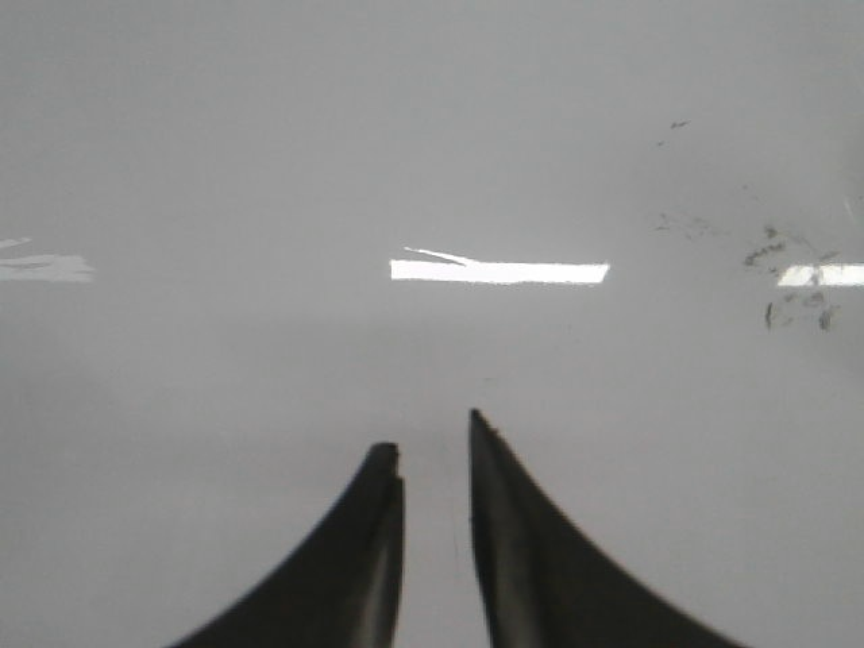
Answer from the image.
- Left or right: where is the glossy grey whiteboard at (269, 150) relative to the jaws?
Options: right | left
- left
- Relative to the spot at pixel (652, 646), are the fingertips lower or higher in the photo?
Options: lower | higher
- higher
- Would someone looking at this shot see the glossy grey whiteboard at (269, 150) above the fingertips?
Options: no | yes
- yes
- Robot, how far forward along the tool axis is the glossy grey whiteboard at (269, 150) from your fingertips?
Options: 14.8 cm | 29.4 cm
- 29.4 cm
